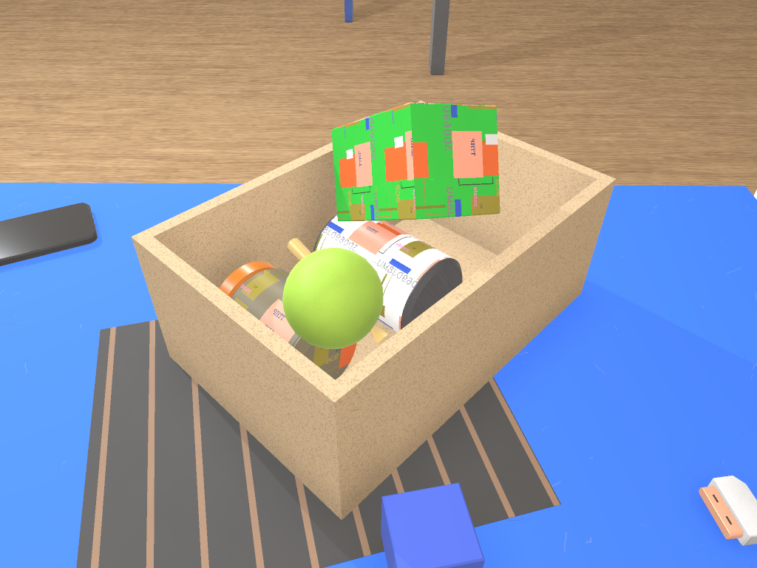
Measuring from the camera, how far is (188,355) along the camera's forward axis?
0.451 meters

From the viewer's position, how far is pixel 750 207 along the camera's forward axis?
66.0 centimetres

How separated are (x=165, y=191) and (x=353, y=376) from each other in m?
0.443

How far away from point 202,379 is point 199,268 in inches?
3.24

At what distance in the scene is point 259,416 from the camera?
402 mm

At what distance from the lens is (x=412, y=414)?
39.2cm

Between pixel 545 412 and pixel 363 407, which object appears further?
pixel 545 412

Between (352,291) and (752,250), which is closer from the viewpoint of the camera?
(352,291)

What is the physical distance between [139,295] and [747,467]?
498mm

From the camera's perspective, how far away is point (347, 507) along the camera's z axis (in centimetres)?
38.3

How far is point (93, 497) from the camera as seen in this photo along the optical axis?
1.302 feet

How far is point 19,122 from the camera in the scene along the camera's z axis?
210.6cm

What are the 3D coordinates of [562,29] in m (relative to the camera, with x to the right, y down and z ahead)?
(0.871, -1.202, 2.868)

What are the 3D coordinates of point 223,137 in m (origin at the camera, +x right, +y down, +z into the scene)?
(-0.519, -0.489, 2.035)

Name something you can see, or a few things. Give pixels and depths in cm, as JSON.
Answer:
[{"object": "plug", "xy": [732, 508], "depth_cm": 38.2}]

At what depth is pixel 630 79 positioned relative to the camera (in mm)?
2431

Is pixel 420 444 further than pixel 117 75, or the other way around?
pixel 117 75

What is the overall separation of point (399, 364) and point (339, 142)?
8.51 inches
